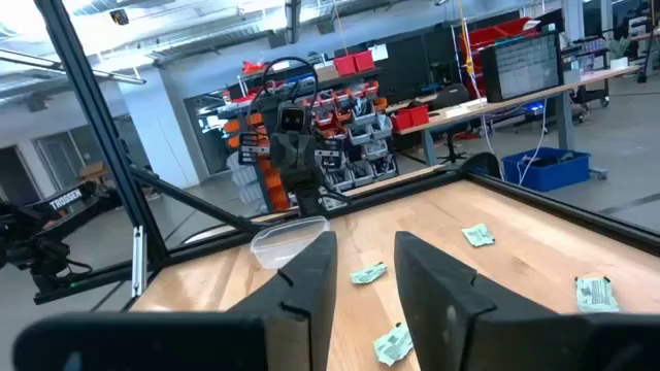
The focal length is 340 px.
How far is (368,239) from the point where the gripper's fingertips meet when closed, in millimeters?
510

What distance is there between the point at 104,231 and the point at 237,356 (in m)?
5.84

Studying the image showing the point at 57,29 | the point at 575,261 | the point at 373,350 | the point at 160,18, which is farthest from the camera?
the point at 160,18

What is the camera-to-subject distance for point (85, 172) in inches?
195.57

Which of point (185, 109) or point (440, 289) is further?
point (185, 109)

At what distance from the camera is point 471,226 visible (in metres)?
0.56

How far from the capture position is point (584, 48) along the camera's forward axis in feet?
9.18

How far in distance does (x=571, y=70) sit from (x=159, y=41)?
203.45 inches

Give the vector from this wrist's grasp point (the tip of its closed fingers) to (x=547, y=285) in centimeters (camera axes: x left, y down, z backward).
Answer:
(-23.1, 9.1, -26.3)

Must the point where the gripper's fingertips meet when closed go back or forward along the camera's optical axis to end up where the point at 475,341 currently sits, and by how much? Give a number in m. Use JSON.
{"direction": "back", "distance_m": 0.052}

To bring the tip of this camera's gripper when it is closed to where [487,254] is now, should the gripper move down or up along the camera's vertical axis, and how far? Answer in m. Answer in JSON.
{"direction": "down", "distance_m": 0.073}

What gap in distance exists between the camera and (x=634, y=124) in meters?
3.54

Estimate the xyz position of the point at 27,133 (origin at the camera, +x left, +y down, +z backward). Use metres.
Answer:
(4.357, -0.786, -4.753)

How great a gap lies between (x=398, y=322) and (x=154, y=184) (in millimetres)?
583

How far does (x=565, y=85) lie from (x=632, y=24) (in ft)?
13.35

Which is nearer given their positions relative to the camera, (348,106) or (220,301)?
(220,301)

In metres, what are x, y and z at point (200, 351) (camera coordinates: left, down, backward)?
(0.014, 0.018, -0.036)

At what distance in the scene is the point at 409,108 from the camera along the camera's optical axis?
2387mm

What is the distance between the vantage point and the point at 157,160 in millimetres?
5360

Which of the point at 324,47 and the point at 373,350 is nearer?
the point at 373,350

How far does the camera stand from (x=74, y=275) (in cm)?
76.9

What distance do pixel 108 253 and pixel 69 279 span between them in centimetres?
361.9

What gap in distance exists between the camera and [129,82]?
5141mm

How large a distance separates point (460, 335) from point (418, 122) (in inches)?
96.54

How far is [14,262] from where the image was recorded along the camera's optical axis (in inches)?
27.42

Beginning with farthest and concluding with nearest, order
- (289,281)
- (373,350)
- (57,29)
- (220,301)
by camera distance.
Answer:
(57,29) → (220,301) → (373,350) → (289,281)

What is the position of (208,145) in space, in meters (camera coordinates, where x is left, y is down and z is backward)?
(1.982, -0.686, -5.398)
